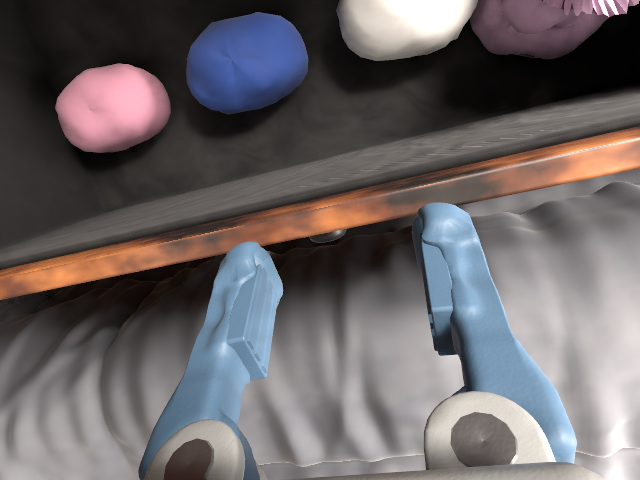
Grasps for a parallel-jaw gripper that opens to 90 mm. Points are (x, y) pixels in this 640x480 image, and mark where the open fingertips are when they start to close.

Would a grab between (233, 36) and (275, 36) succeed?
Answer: No

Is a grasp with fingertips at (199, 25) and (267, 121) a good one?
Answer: Yes

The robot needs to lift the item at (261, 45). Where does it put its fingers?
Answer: [[234, 2], [260, 124]]

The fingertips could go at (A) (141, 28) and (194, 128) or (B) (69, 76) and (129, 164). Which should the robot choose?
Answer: B

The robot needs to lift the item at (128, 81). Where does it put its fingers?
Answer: [[89, 59], [139, 156]]

